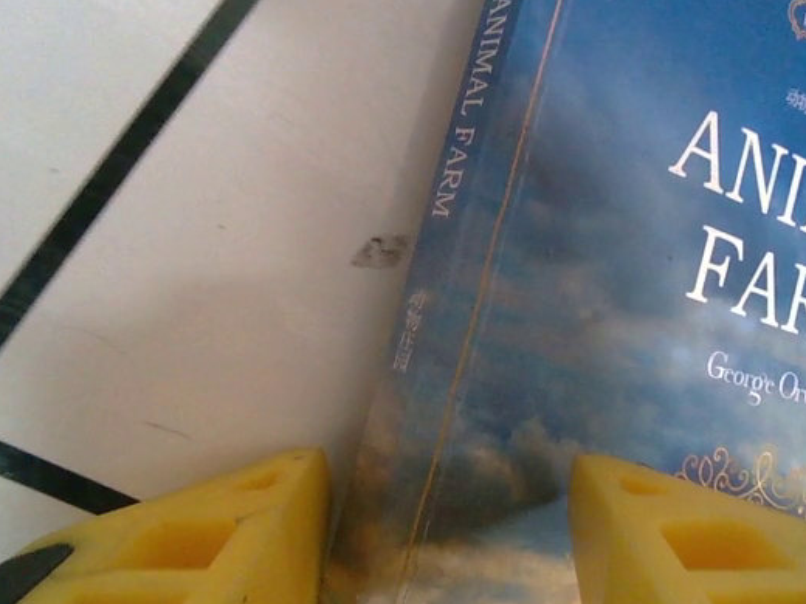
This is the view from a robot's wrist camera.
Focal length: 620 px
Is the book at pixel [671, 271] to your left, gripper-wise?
nope
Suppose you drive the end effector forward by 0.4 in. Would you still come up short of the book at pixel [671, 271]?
yep
